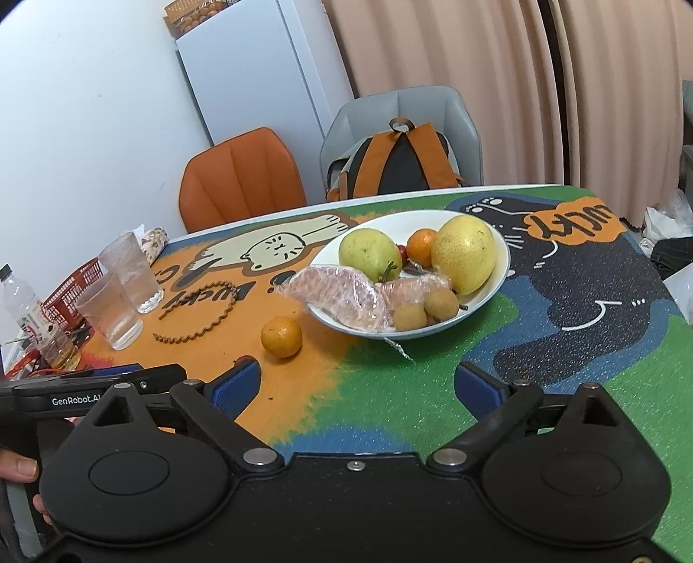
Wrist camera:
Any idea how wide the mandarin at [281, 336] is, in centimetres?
4.0 centimetres

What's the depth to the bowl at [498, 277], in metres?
0.258 metres

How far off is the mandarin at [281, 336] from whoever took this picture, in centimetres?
28.4 centimetres

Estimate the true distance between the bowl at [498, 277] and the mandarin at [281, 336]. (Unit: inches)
7.8 inches

